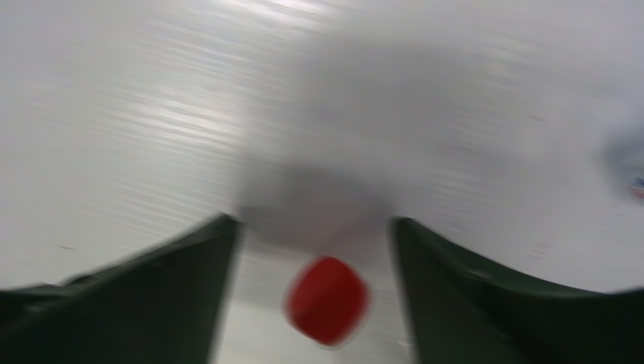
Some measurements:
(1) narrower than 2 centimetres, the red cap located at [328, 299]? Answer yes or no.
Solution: no
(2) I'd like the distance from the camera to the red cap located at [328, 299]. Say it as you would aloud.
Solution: thirteen centimetres
